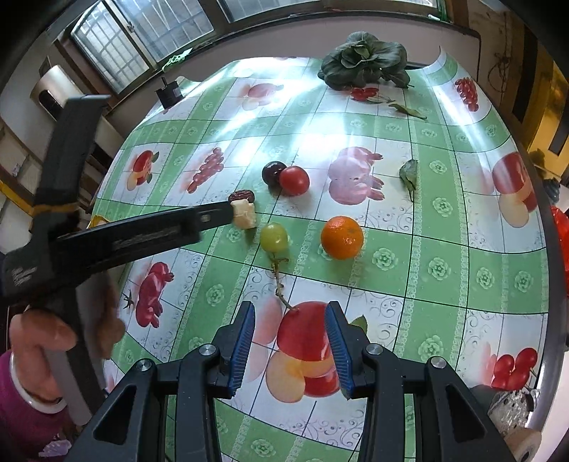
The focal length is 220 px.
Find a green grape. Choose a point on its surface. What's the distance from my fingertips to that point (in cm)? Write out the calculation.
Where the fingertips would meet: pixel (288, 312), depth ≈ 12.9 cm
Green grape: pixel (273, 235), depth ≈ 19.3 cm
Forward = object depth − fingertip depth = 19.3 − 12.9 = 6.4 cm
Right of the fingertips ≈ -1.2 cm
Down from the fingertips ≈ -5.2 cm
Distance = √(forward² + right² + down²) = √(6.4² + (-1.2)² + (-5.2)²) = 8.3 cm
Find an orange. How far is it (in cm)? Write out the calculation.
Pixel: (342, 235)
Edge pixels: (323, 228), (361, 247)
Span in pixels = √((361 − 323)² + (247 − 228)²) = 42 px
Real span ≈ 3.4 cm
Distance = focal length × real span ÷ span in pixels = 220 × 3.4 ÷ 42 = 17.8 cm
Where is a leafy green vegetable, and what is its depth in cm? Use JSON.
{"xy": [408, 172], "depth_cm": 19.9}
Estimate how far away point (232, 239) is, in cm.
23.1
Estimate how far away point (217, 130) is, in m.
0.34
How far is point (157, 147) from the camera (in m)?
0.35
